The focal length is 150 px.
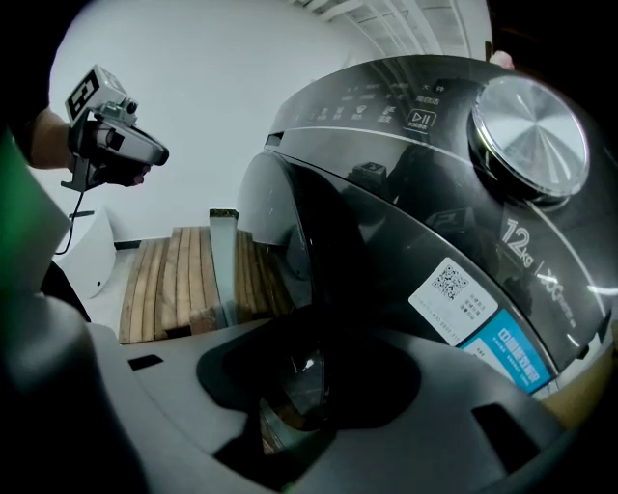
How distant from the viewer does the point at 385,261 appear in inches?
3.30

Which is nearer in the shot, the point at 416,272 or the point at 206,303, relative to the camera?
the point at 416,272

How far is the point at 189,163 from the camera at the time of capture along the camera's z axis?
87.4 cm

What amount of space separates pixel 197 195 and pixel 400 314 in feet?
4.996

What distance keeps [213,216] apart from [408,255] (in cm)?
157.3

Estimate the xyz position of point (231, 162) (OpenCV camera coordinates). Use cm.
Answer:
(-67.8, -73.8, 106.5)

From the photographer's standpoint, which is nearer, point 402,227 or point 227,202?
point 402,227

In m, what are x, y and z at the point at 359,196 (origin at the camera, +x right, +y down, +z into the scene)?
(0.036, -0.037, 0.098)

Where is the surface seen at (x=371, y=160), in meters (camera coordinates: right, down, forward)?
(0.043, -0.060, 0.087)

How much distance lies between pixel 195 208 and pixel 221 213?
251 mm

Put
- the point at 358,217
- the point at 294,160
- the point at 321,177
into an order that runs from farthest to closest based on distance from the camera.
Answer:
the point at 294,160
the point at 321,177
the point at 358,217

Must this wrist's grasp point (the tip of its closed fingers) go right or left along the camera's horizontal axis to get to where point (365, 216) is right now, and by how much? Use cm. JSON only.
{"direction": "right", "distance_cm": 4.5}

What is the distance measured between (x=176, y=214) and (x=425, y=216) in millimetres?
1620

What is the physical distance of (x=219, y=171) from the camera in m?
1.054

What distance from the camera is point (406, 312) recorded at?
7.2 cm

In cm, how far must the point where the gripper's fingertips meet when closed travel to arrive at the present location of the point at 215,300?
86.3

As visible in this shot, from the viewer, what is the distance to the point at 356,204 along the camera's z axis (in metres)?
0.101

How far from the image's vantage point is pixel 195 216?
3.780ft

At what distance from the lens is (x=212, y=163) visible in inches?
38.76

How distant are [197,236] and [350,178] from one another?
1.421m

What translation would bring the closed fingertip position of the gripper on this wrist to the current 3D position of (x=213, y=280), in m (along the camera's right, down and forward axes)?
(-0.619, 0.161, 0.734)

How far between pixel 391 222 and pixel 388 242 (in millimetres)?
12

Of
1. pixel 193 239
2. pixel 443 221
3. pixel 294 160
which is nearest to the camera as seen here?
pixel 443 221

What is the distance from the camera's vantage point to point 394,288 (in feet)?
0.257

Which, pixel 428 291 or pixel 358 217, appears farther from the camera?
pixel 358 217

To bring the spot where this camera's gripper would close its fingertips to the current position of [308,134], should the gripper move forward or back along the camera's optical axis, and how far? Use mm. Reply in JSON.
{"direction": "forward", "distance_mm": 41}

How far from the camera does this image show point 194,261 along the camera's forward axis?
0.887 meters
